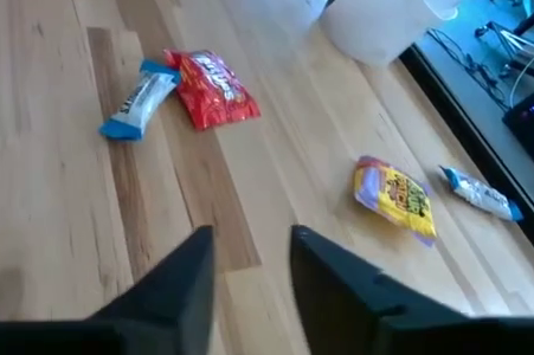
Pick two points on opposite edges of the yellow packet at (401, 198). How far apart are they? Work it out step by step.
True size ~ 7.3 cm
Endpoints: (356, 171), (432, 218)
Apparent size = sqrt((432 - 356)**2 + (218 - 171)**2) = 89 px
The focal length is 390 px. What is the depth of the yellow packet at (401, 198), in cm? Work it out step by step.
Distance from the camera = focal length * true size / apparent size = 390 * 7.3 / 89 = 32.0 cm
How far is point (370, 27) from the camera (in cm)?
43.1
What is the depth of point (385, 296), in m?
0.066
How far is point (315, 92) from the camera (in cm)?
39.9
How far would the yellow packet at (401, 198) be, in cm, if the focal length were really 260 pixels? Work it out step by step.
Distance from the camera = focal length * true size / apparent size = 260 * 7.3 / 89 = 21.3 cm
